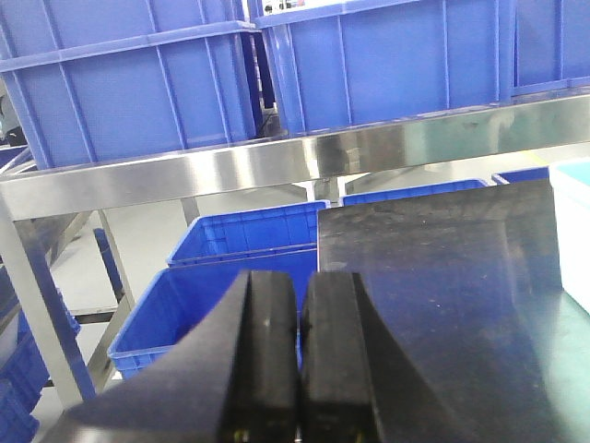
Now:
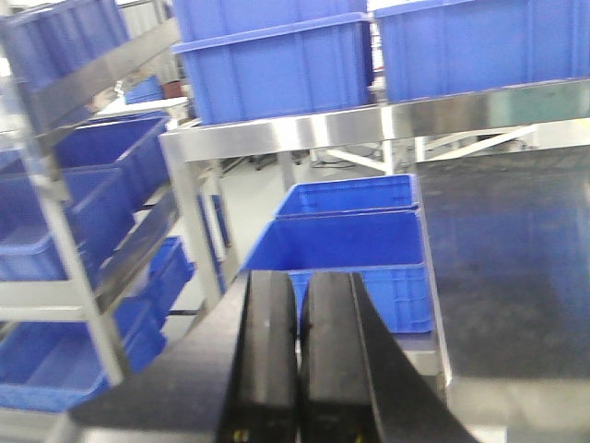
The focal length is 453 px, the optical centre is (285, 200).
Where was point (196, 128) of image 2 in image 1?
[29, 174]
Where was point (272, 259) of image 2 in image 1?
[164, 319]
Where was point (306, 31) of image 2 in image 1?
[169, 45]
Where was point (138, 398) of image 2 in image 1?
on the gripper
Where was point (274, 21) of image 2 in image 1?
[125, 31]
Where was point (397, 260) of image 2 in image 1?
hidden
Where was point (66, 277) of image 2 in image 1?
out of view
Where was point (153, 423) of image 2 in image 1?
on the gripper
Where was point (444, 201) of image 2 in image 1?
hidden
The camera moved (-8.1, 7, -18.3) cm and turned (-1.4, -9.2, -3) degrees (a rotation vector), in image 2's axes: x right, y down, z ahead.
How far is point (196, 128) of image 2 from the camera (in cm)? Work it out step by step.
Match in image 1: (29, 174)
Lens distortion: small
With the camera's turn undone = (29, 174) rotated by (1.4, 9.2, 3) degrees = (119, 155)
Disparity in x = 119 - 196 = -77 px
Pixels from centre = 119 - 285 = -166 px
Depth = (focal length * move right - pixels from centre * move ahead) / disparity = (453 * (-8.1) - (-166) * (-18.3)) / (-77) = (-3669.3 - 3037.8) / (-77) = -6707.1 / (-77) = 87.1 cm
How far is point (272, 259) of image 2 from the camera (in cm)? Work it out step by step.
Match in image 1: (164, 319)
Lens distortion: small
With the camera's turn undone = (164, 319) rotated by (1.4, 9.2, 3) degrees = (234, 299)
Disparity in y = 299 - 259 = 40 px
Pixels from centre = 299 - 200 = 99 px
Depth = (focal length * move down - pixels from centre * move ahead) / disparity = (453 * 7 - 99 * (-18.3)) / 40 = (3171 - (-1811.7)) / 40 = 4982.7 / 40 = 124.6 cm
